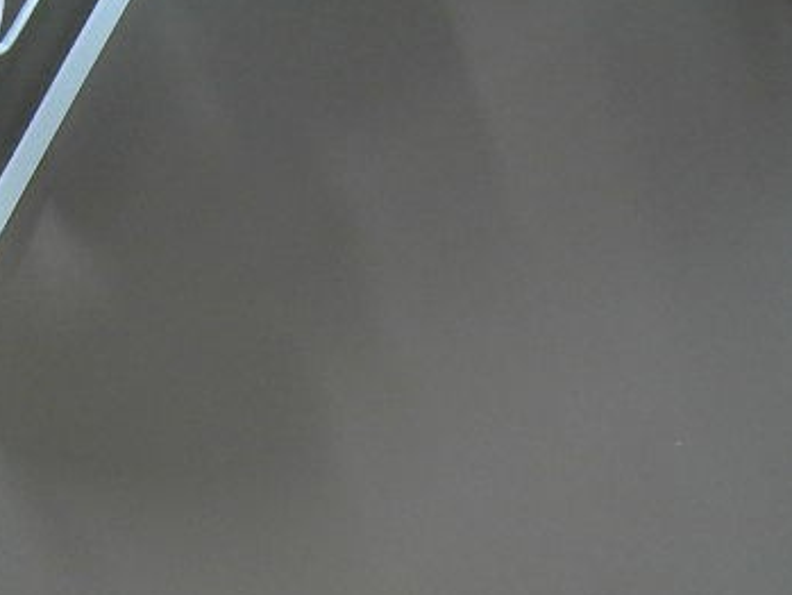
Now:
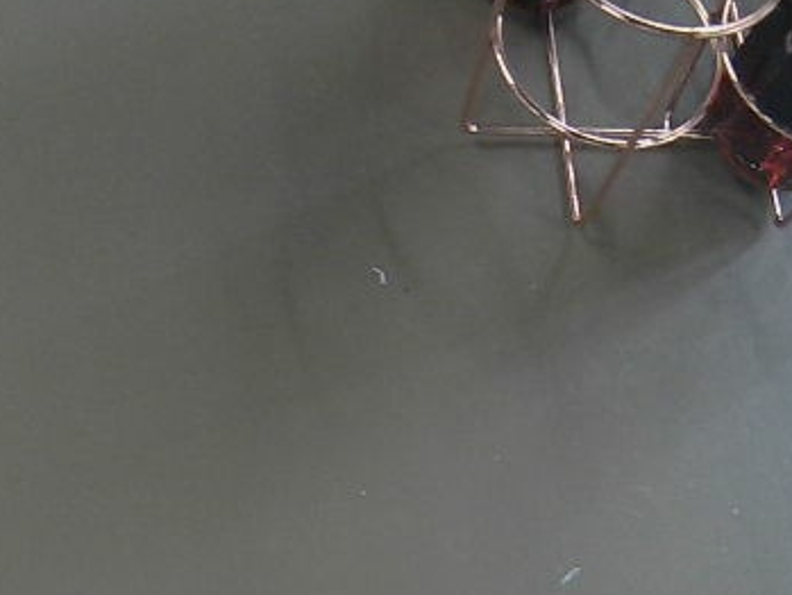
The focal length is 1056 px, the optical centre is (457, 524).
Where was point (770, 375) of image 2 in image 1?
out of view
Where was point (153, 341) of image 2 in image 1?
[648, 39]
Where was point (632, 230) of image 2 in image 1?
out of view
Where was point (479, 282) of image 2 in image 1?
out of view
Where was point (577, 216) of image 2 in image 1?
out of view
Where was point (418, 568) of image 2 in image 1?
out of view
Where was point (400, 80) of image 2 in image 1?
out of view
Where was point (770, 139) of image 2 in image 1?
out of view
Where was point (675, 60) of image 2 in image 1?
out of view
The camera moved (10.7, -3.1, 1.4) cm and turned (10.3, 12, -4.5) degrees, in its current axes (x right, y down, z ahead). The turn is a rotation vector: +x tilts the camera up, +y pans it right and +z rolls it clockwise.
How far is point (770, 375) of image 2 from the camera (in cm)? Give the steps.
Same point in image 1: out of view, so can't triangulate
Depth ≈ 43.3 cm
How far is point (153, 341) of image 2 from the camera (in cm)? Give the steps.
Same point in image 1: (648, 39)
Lens distortion: small
With the camera's turn undone = (648, 39) rotated by (-10.3, -12, 4.5) degrees = (447, 267)
Shift in x = 447 − 153 = 294 px
Pixels from centre = 447 − 457 = -10 px
Depth = (focal length × move right − pixels from centre × move ahead) ÷ shift = (1056 × 10.7 − (-10) × 1.4) ÷ 294 = (11299.2 − (-14)) ÷ 294 = 11313.2 ÷ 294 = 38.5 cm
